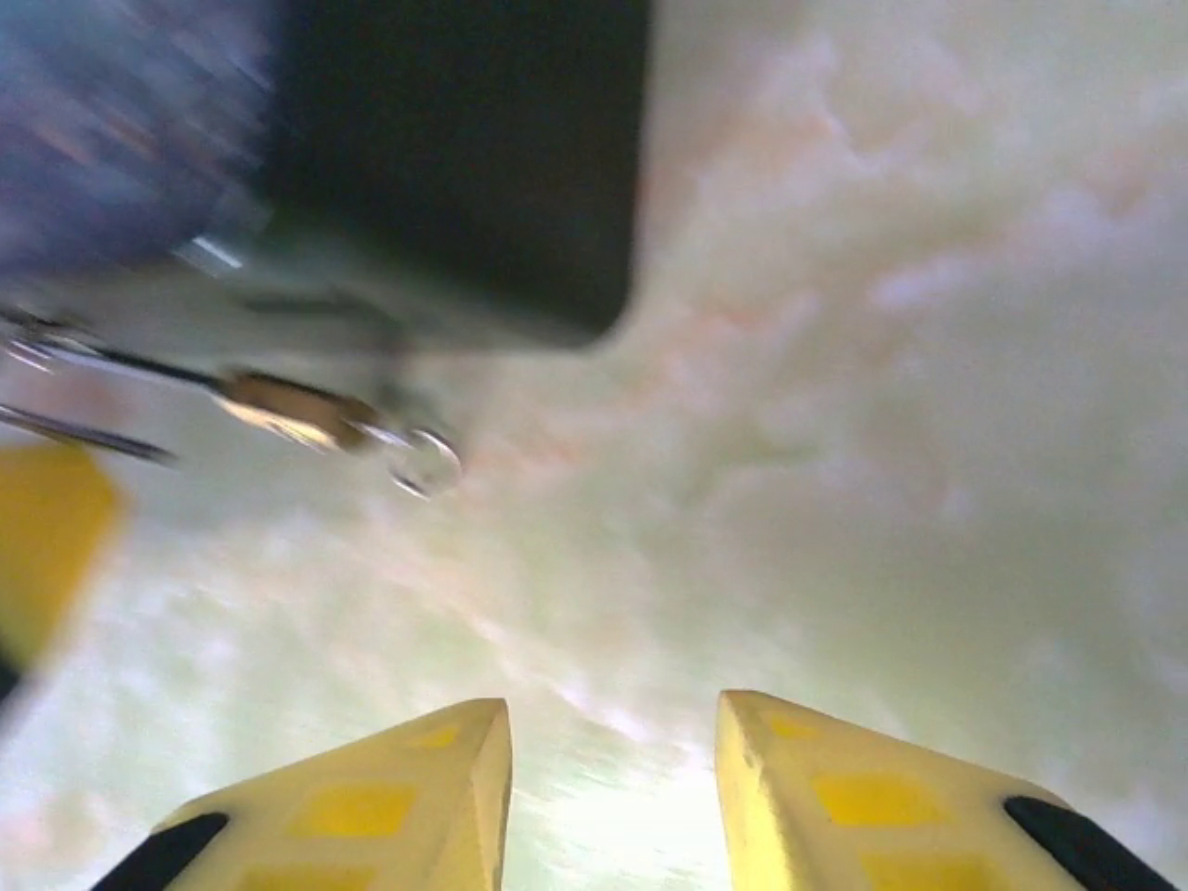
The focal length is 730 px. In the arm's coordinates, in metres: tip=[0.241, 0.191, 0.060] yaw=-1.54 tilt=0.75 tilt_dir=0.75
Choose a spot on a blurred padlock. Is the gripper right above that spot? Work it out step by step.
Blurred padlock: pixel (288, 405)
Spot straight below the gripper: (745, 663)
Error right in the picture ~ -0.095 m
Error up in the picture ~ 0.055 m
Picture right, in the arm's axes = (cos(yaw), sin(yaw)) = (cos(-1.54), sin(-1.54)) = (0.031, -1.000)
Picture up, in the arm's axes = (-sin(yaw), cos(yaw)) = (1.000, 0.031)
Move = error right * picture right + error up * picture up = -0.095 * (0.031, -1.000) + 0.055 * (1.000, 0.031) = (0.052, 0.097) m
Goal = tip + move = (0.241, 0.191) + (0.052, 0.097) = (0.293, 0.288) m
Length of the move = sqrt(0.052**2 + 0.097**2) = 0.110 m
Lined up (within 0.02 m)? 0.110 >= 0.02, so no
